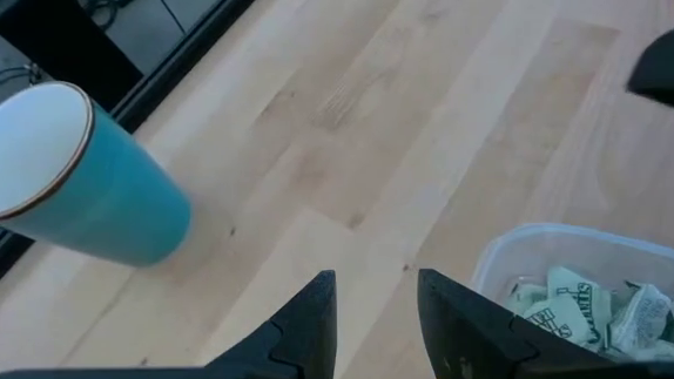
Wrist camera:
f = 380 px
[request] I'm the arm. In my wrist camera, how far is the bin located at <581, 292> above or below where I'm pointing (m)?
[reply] 0.063 m down
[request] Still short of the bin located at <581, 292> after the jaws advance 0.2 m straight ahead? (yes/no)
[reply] No
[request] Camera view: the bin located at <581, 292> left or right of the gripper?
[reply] Right
